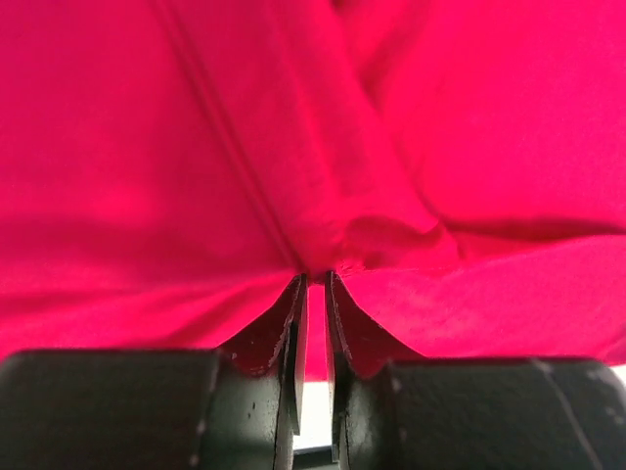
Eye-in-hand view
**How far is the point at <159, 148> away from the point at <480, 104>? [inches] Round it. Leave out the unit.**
5

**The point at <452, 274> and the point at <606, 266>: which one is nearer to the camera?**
point at <452, 274>

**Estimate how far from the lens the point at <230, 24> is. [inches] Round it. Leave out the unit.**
4

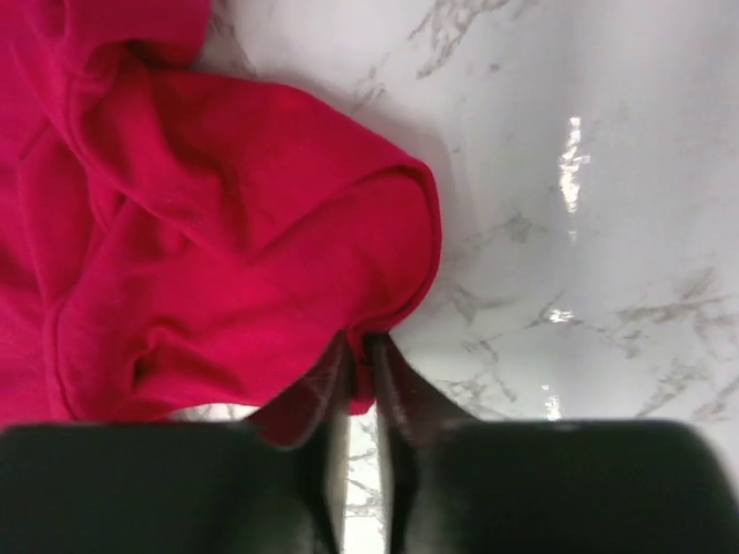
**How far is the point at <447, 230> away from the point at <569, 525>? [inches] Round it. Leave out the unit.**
4

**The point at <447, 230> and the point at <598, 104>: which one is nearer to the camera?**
point at <598, 104>

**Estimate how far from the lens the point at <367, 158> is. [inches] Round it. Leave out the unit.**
5

